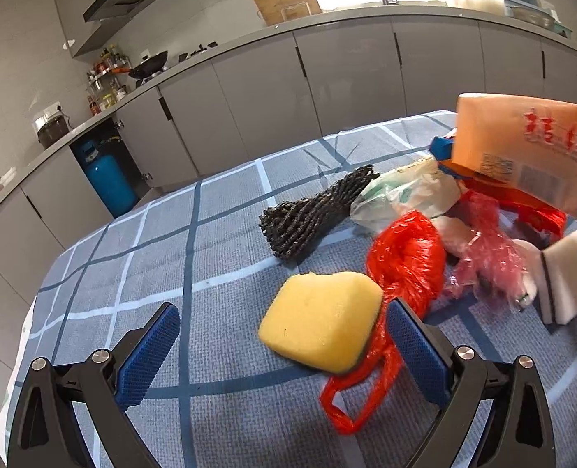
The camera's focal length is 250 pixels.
[INFO] distance camera to pixel <165, 65> (inches): 58.0
[INFO] pixel <435, 253> depth (inches): 5.1
[INFO] deeper of pixel <123, 266> and pixel <367, 252>: pixel <123, 266>
[INFO] pixel <393, 116> distance from viewpoint (inches): 39.8
[INFO] 3D distance between pixel <123, 266> and pixel <367, 252> (inches): 11.8
[INFO] pixel <199, 313> vs pixel <390, 232> closest: pixel <390, 232>
[INFO] d(pixel <199, 313>, pixel <393, 116>) (inches): 45.6
